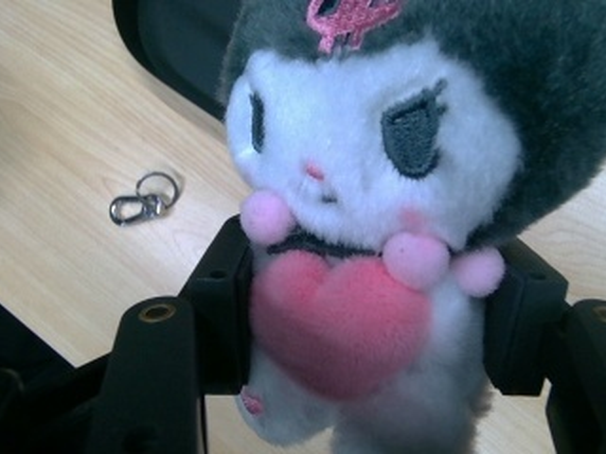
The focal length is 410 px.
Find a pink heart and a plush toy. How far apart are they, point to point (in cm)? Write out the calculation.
Pink heart: at (338, 316), depth ≈ 7.3 cm
Plush toy: at (427, 116), depth ≈ 6.1 cm
Difference in the image plane ≈ 3.5 cm
Depth difference = 7.3 − 6.1 = 1.2 cm
Total distance = √(difference in the image plane² + depth difference²) = √(3.5² + 1.2²) = 3.7 cm
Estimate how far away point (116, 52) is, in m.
0.326
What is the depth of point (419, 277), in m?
0.071
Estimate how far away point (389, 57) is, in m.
0.062
